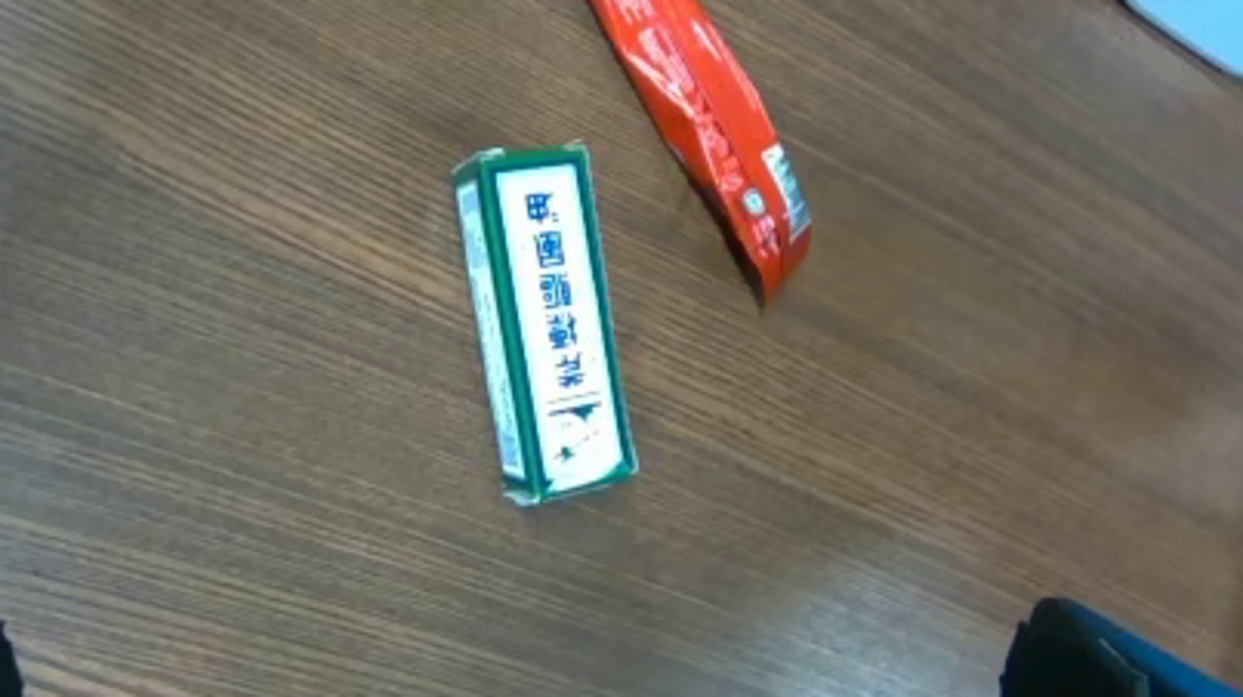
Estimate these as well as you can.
> To grasp the small green pack near (525, 195), what opening width is needed? No need to be exact.
Approximately 36 millimetres.
> How far off is the small green pack near (525, 195) from whoever took this picture? No need to be exact.
Approximately 271 millimetres.
> Can you estimate how long the small green pack near (525, 195) is? No need to be exact.
Approximately 92 millimetres.
